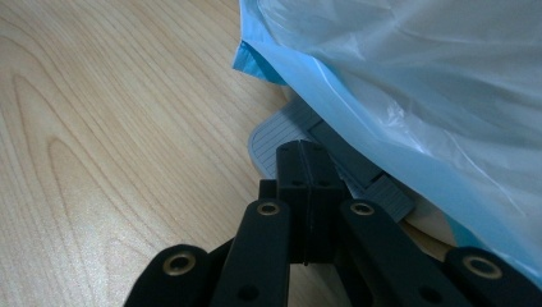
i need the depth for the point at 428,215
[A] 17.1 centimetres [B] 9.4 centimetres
B
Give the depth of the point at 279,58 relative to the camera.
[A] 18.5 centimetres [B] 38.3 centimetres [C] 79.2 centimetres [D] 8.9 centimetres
D
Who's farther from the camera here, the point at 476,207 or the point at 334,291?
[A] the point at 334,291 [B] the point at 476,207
A
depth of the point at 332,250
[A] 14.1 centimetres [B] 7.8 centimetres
B
